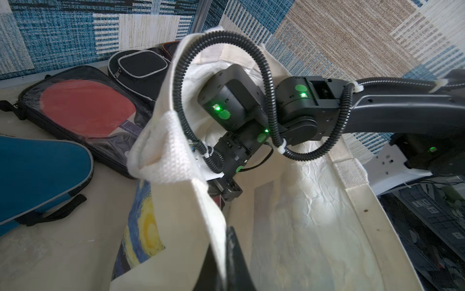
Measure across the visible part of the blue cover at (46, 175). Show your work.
Actual size ≈ 12.6 cm
Edge pixels: (46, 140), (46, 222)
Size in the image = 222 - 140 = 82 px
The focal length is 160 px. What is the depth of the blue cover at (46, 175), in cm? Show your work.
Depth = focal length * actual size / size in the image = 160 * 12.6 / 82 = 24.6 cm
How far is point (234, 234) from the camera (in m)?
0.079
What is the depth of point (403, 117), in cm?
22.4
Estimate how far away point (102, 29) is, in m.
0.434
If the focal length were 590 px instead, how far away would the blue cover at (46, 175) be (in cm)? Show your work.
Depth = focal length * actual size / size in the image = 590 * 12.6 / 82 = 90.7 cm
